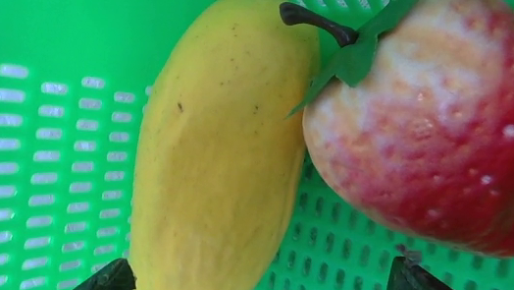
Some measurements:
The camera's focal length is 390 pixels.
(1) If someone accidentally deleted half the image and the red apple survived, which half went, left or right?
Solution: Left
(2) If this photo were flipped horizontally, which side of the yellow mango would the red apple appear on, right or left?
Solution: Left
